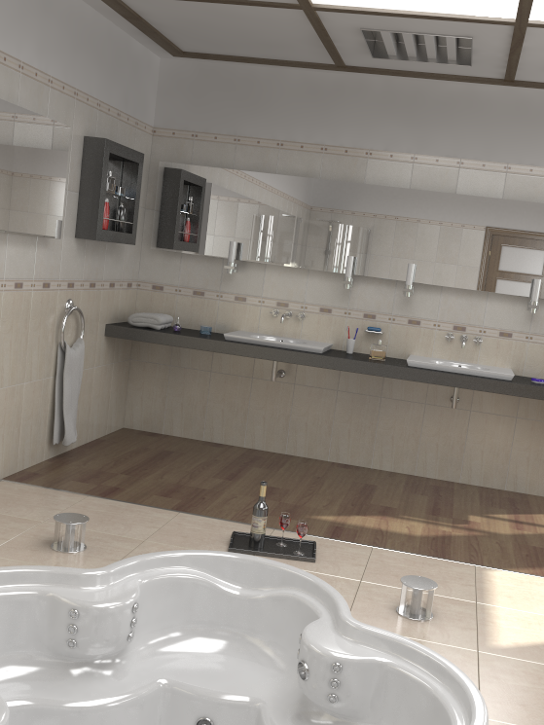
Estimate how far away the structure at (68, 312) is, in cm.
511.1
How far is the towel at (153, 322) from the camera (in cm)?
587.1
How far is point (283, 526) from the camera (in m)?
4.046
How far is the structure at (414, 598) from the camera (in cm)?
347.2
